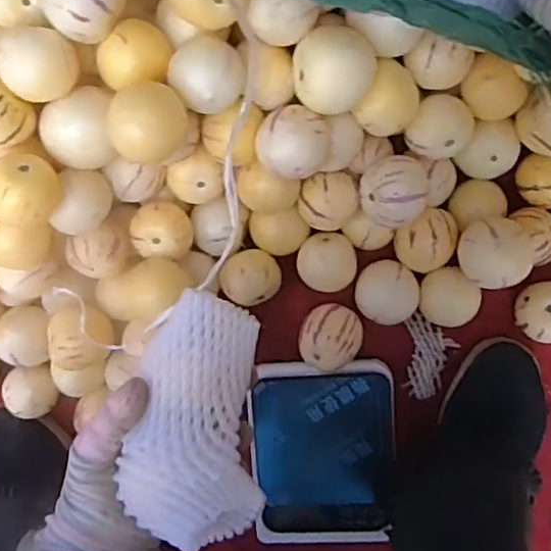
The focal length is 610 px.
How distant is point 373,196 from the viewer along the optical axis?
19.60 inches

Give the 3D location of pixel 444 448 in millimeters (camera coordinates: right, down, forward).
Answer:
(150, 153, 549)

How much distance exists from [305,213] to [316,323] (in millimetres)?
96

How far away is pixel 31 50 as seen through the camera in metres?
0.409

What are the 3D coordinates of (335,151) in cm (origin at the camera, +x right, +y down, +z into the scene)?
(4.7, -9.8, 48.7)

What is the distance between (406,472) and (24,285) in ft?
1.236

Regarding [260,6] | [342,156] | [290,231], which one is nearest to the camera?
[260,6]

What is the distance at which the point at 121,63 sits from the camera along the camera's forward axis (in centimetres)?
42.9

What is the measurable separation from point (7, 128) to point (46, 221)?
3.11 inches

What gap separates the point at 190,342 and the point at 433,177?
0.283 m

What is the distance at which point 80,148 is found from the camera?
0.459m

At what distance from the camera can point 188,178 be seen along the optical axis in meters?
0.506

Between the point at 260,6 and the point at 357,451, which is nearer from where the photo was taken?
the point at 260,6

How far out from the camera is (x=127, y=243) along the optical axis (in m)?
0.525

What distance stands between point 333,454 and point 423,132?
293mm

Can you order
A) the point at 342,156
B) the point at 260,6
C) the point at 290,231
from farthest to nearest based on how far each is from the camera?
the point at 290,231 > the point at 342,156 > the point at 260,6

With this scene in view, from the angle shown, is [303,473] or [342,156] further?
[303,473]

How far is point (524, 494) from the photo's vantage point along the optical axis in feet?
1.619

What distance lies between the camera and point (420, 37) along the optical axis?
1.530ft

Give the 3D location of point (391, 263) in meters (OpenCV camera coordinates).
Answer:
(0.102, -0.010, 0.547)

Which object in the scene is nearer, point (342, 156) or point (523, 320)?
point (342, 156)

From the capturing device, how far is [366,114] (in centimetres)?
47.7

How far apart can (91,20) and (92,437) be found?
266 mm
